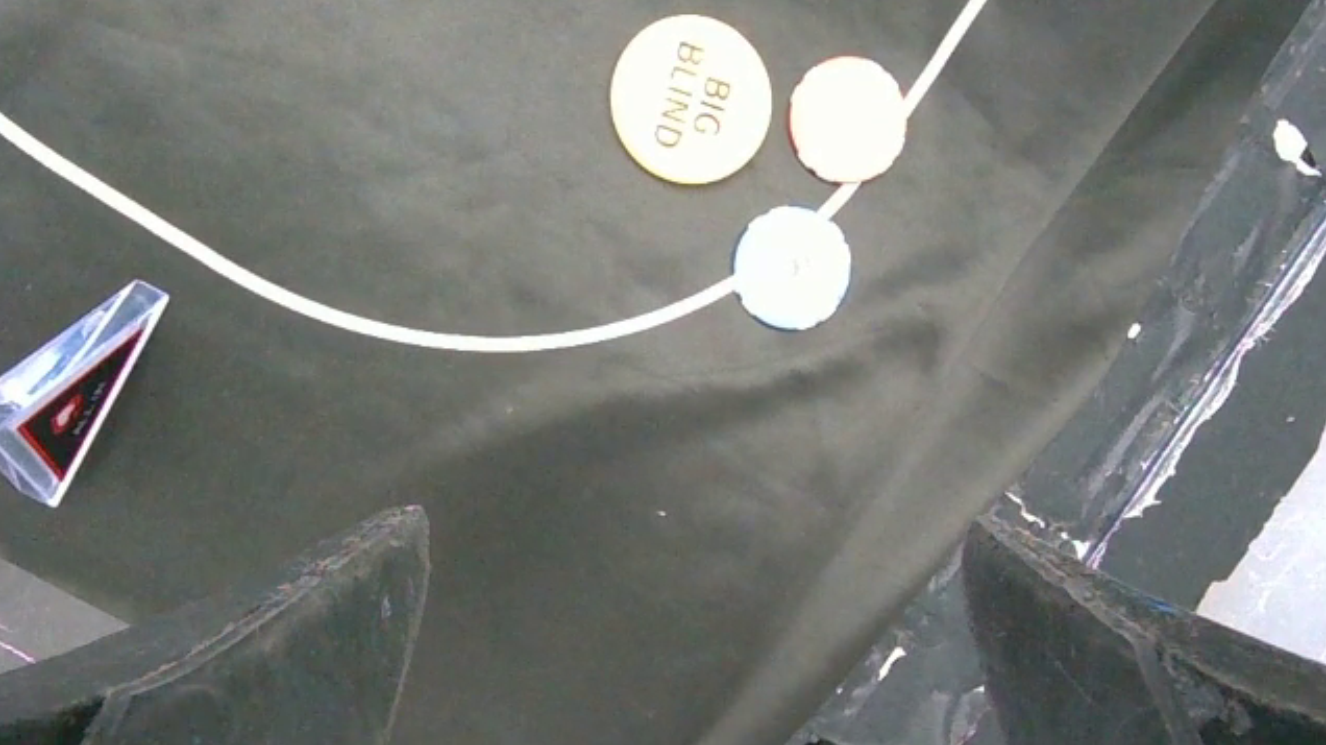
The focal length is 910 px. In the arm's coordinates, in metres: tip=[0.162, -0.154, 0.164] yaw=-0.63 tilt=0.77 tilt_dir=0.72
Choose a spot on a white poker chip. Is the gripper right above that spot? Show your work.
White poker chip: at (791, 253)
Where the gripper would land: (602, 417)
Offset right in the picture ~ 0.063 m
Offset up in the picture ~ 0.053 m
Picture right, in the arm's axes = (cos(yaw), sin(yaw)) = (cos(-0.63), sin(-0.63)) = (0.808, -0.589)
Picture up, in the arm's axes = (-sin(yaw), cos(yaw)) = (0.589, 0.808)
Move = offset right * picture right + offset up * picture up = 0.063 * (0.808, -0.589) + 0.053 * (0.589, 0.808) = (0.082, 0.006) m
Goal = tip + move = (0.162, -0.154) + (0.082, 0.006) = (0.244, -0.148) m
Distance to move = sqrt(0.082**2 + 0.006**2) = 0.082 m
Lined up (within 0.02 m)? 0.082 >= 0.02, so no
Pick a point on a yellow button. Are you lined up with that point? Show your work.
Yellow button: at (693, 80)
Where the gripper would land: (602, 417)
Offset right in the picture ~ 0.029 m
Offset up in the picture ~ 0.106 m
Picture right, in the arm's axes = (cos(yaw), sin(yaw)) = (cos(-0.63), sin(-0.63)) = (0.808, -0.589)
Picture up, in the arm's axes = (-sin(yaw), cos(yaw)) = (0.589, 0.808)
Move = offset right * picture right + offset up * picture up = 0.029 * (0.808, -0.589) + 0.106 * (0.589, 0.808) = (0.086, 0.069) m
Goal = tip + move = (0.162, -0.154) + (0.086, 0.069) = (0.248, -0.085) m
Distance to move = sqrt(0.086**2 + 0.069**2) = 0.110 m
Lined up (within 0.02 m)? 0.110 >= 0.02, so no
